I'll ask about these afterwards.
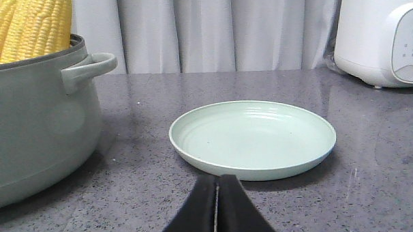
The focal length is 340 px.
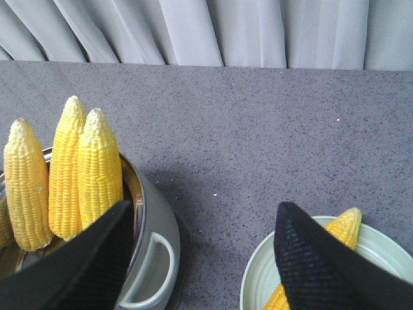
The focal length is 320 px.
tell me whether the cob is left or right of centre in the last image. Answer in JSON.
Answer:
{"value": "left"}
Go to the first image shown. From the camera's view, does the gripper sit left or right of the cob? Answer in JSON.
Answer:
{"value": "right"}
